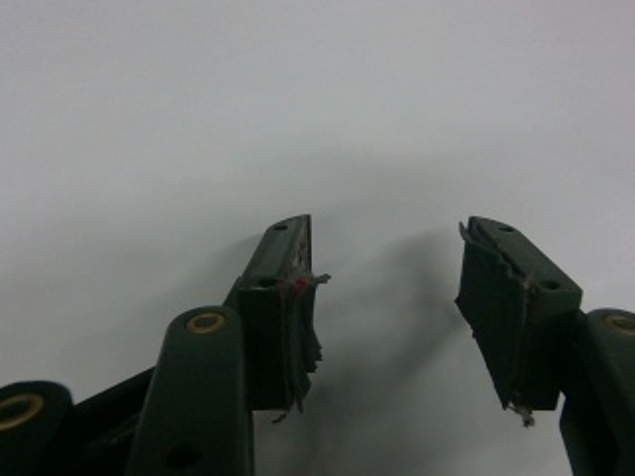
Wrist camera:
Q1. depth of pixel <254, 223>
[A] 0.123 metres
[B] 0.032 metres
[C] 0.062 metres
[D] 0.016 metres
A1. A

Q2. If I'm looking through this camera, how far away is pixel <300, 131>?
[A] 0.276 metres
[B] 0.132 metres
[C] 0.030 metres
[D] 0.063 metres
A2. B

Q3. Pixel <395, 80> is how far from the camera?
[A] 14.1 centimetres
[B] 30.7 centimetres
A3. A

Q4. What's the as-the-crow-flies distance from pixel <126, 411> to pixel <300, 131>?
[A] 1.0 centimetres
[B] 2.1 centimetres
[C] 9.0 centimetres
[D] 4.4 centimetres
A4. C

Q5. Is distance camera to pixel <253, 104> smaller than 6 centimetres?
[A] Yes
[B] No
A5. B

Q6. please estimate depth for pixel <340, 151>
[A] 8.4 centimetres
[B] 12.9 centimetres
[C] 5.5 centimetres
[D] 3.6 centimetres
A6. B

